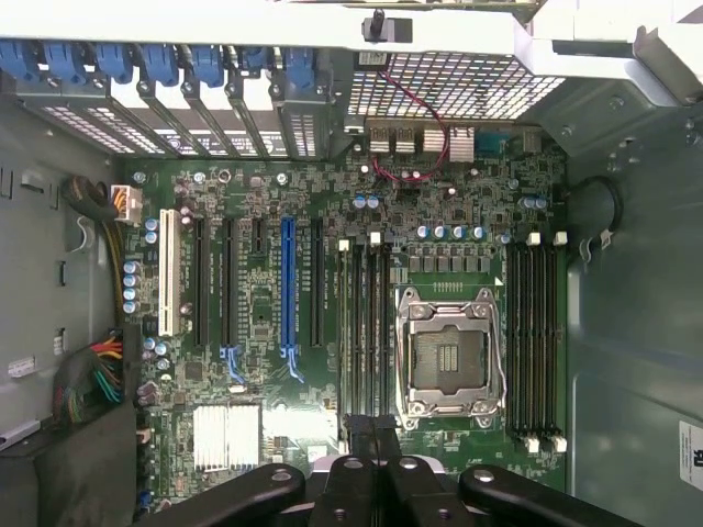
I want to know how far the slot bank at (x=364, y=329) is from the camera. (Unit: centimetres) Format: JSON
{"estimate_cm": 31.5}
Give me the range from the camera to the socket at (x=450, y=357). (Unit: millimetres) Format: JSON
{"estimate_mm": 317}
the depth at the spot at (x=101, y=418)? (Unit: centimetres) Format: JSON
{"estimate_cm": 24.2}
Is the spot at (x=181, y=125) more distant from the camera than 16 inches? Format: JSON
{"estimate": false}
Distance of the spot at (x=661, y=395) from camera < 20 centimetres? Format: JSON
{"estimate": false}
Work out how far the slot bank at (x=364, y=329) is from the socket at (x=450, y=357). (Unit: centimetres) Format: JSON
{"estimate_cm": 6.7}
